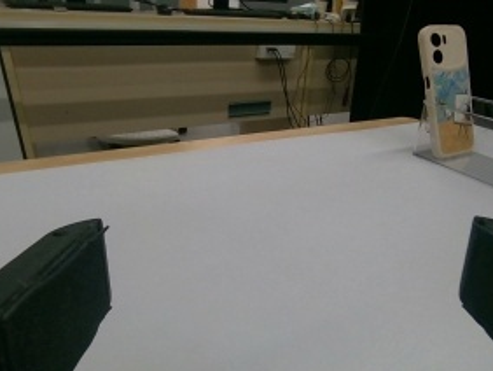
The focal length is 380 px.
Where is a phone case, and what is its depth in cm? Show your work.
Position in the image: (443, 39)
Endpoints: (440, 26), (453, 155)
Size in pixels = sqrt((453 - 440)^2 + (155 - 26)^2) = 130 px
True size ≈ 16.6 cm
Distance from the camera = focal length * true size / size in pixels = 380 * 16.6 / 130 = 48.5 cm
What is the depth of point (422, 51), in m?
0.48
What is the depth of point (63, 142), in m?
1.45
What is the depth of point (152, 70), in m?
1.44
